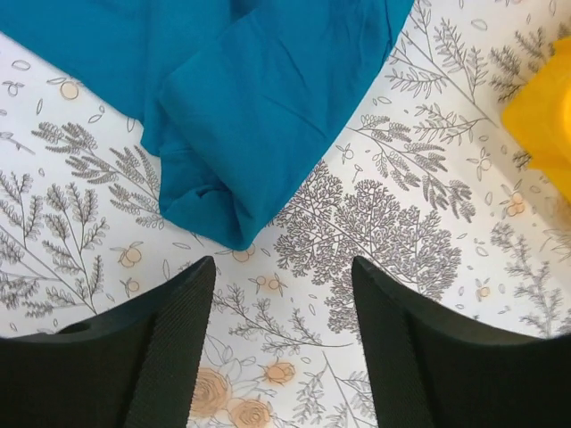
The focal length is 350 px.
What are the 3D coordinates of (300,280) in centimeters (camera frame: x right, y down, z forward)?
(1.0, 4.2, 23.4)

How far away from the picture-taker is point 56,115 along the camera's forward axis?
19.2cm

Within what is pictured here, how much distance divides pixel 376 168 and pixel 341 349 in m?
0.130

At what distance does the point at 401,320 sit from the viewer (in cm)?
8.6

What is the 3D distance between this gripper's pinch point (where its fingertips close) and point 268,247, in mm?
77

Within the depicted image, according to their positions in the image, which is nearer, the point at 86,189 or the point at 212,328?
the point at 86,189

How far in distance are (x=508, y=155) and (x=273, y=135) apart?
0.163 m

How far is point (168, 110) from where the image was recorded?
0.176 meters

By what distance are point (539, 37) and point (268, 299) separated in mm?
244

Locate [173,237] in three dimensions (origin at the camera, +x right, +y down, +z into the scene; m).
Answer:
(-0.069, 0.012, 0.216)

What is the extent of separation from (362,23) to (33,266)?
23.5 cm

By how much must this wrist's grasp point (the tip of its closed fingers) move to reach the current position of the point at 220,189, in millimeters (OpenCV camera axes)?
(-35, -35, 50)

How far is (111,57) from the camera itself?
189 millimetres

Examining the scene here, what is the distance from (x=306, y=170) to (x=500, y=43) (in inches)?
5.83

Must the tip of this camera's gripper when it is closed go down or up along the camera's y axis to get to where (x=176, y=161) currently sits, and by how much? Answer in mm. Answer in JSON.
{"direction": "up", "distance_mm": 50}

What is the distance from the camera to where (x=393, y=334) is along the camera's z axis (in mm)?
94

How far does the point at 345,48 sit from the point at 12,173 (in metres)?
0.200

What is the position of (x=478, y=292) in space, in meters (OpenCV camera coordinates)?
(0.143, 0.055, 0.257)

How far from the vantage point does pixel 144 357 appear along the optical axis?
0.078 meters

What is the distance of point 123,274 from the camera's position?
216 mm

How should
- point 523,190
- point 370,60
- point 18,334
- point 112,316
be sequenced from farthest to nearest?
point 523,190 > point 18,334 > point 370,60 > point 112,316

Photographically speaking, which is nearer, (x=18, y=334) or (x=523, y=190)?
(x=18, y=334)

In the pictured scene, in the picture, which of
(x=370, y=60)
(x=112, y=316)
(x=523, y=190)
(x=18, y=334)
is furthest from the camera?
(x=523, y=190)

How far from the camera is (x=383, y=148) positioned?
0.733 feet

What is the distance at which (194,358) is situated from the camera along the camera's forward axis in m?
0.119

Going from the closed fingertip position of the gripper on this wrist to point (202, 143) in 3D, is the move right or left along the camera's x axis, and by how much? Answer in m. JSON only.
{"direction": "left", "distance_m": 0.041}

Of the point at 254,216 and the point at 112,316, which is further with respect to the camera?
the point at 254,216
